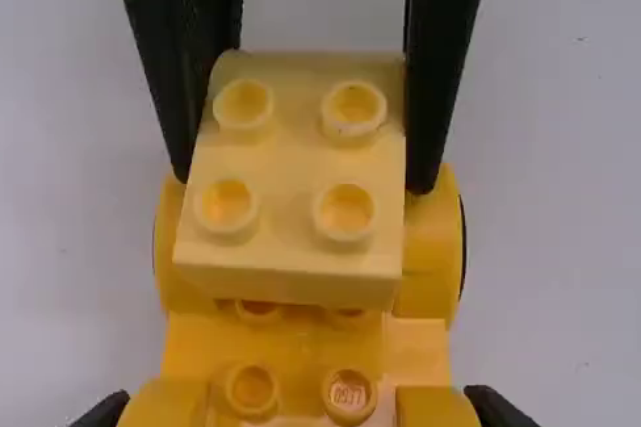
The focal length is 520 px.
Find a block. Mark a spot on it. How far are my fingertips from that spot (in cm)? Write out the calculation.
Where the fingertips would meet: pixel (300, 417), depth ≈ 9.5 cm
Block: pixel (290, 218), depth ≈ 7.6 cm
Forward = object depth − fingertip depth = 7.6 − 9.5 = -1.9 cm
Right of the fingertips ≈ -0.1 cm
Down from the fingertips ≈ -3.6 cm
Distance = √(forward² + right² + down²) = √((-1.9)² + (-0.1)² + (-3.6)²) = 4.1 cm
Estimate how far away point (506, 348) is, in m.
0.112
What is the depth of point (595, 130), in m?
0.139
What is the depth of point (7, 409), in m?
0.111
